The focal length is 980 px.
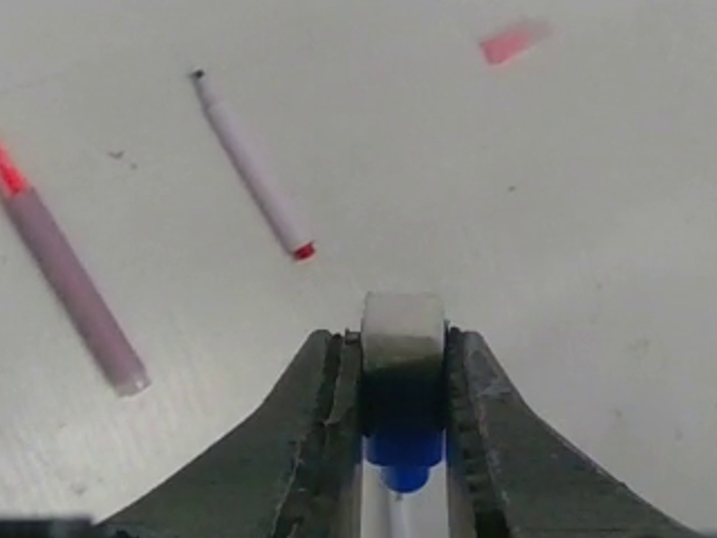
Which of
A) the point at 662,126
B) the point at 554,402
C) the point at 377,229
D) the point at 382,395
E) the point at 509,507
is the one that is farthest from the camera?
the point at 662,126

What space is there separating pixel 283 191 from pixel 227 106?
0.134ft

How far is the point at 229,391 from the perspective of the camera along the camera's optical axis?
0.376m

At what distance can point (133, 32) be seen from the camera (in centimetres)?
38.2

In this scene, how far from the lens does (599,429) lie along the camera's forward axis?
46.4 centimetres

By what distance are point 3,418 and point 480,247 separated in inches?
8.54

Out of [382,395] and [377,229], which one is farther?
[377,229]

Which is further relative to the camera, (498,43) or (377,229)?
(498,43)

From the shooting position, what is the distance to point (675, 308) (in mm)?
504

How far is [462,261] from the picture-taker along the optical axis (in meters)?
0.442

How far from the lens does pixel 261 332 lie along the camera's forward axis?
1.269 feet

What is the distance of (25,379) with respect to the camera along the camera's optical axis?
34.1 centimetres

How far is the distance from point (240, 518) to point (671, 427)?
0.447 metres

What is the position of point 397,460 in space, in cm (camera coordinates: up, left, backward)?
(-3.0, -0.7, -15.7)

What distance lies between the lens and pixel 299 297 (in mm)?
398

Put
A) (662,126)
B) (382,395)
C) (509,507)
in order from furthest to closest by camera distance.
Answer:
(662,126), (382,395), (509,507)

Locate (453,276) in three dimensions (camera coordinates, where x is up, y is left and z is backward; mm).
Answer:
(-3, -43, -437)

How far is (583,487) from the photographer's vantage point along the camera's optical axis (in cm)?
8.6

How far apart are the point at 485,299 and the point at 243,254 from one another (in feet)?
0.389

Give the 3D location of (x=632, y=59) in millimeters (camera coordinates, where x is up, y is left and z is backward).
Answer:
(115, -151, -523)

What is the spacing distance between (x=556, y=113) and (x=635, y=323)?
11.4 centimetres

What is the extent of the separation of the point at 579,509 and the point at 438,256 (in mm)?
357

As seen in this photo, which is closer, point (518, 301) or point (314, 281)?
point (314, 281)
